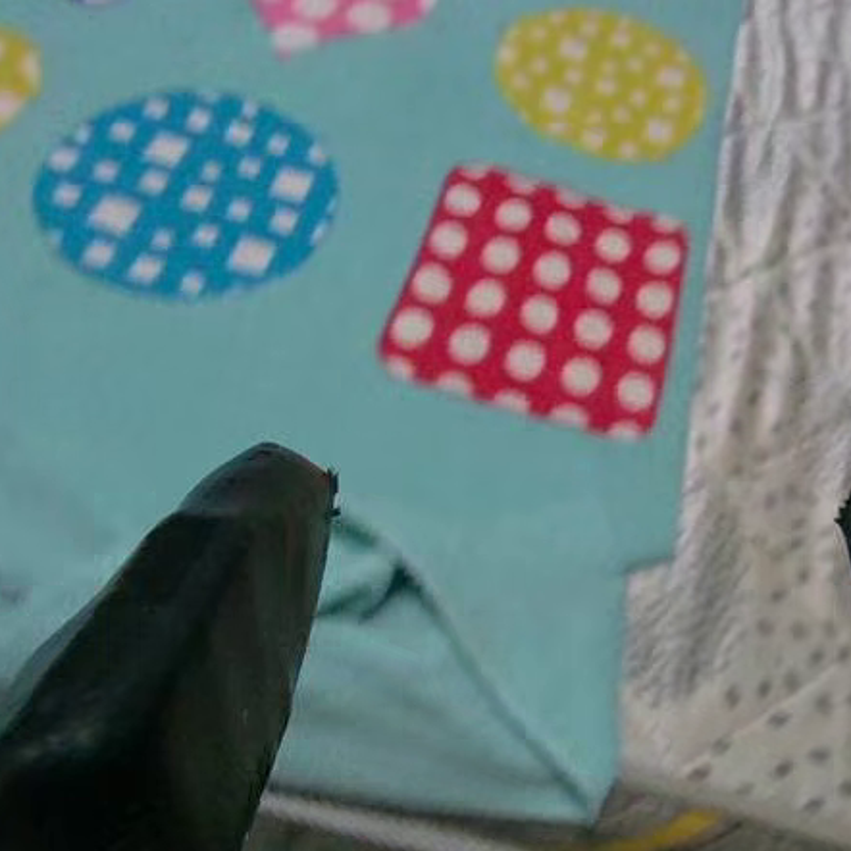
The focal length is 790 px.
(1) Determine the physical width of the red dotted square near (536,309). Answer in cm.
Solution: 13.2 cm
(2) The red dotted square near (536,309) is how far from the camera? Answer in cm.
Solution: 38.8 cm
